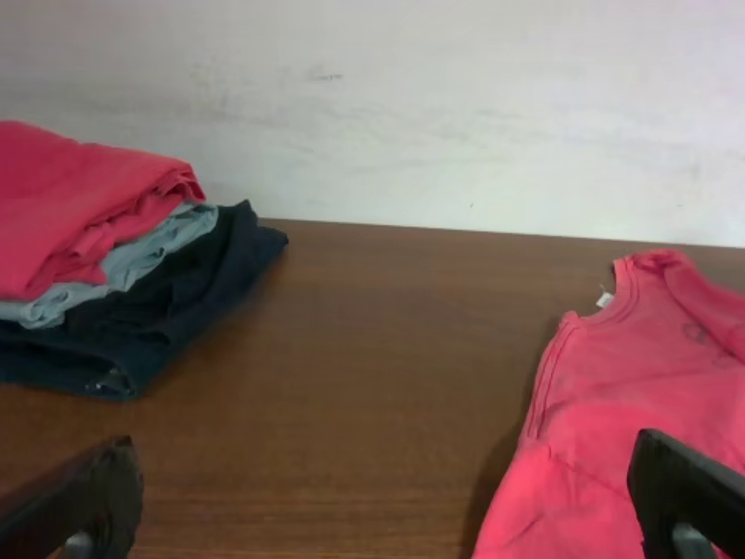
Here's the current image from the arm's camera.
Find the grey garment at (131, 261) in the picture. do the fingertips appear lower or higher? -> lower
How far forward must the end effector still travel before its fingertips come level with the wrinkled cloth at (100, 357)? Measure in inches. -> 8.2
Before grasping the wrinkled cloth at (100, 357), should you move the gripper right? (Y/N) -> N
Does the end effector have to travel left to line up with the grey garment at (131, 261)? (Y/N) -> Y
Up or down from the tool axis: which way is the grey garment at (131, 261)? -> down
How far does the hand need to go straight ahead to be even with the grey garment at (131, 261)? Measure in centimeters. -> 29.3
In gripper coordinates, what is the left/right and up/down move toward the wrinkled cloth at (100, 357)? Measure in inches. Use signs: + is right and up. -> [-7.7, -4.8]
